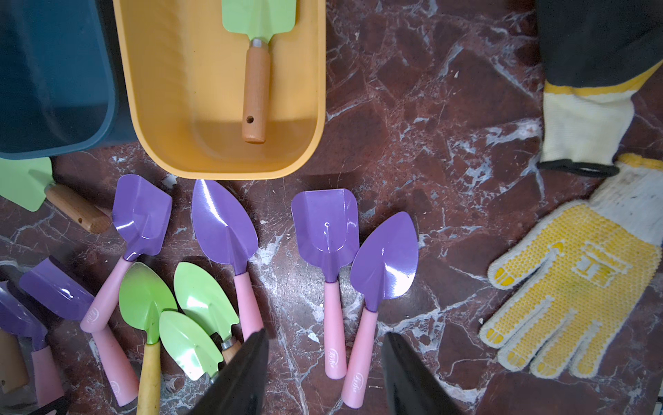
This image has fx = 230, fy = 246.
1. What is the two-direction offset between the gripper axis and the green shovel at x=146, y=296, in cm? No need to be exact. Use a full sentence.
In the tool frame, pointing the fingers straight at the green shovel at x=146, y=296 calls for a shift of 23 cm left and 14 cm down.
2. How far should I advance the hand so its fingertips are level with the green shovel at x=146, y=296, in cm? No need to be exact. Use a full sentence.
Depth-wise, along the approach, the green shovel at x=146, y=296 lies in front of the fingers by 16 cm.
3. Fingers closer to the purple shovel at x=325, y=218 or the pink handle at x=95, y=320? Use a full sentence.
Of the purple shovel at x=325, y=218 and the pink handle at x=95, y=320, the fingertips are closer to the purple shovel.
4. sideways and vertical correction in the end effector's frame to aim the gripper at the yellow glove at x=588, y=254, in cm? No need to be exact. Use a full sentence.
The sideways and vertical offset from the gripper's axis to the yellow glove at x=588, y=254 is 27 cm right and 6 cm down.
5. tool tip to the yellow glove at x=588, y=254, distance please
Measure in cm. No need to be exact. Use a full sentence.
The distance from the fingertips to the yellow glove at x=588, y=254 is 30 cm.
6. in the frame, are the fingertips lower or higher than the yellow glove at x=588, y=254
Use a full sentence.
The fingertips are lower in the frame.
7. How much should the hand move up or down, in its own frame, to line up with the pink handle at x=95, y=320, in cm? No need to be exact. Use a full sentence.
The TCP, moving up or down in the gripper's own frame to center on the pink handle at x=95, y=320, needs to go 16 cm down.
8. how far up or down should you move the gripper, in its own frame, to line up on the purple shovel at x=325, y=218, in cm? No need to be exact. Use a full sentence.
The up/down offset of the purple shovel at x=325, y=218 from the tool axis, in the tool frame, is 3 cm down.
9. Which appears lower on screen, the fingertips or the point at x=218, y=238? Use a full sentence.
The fingertips are lower in the image.
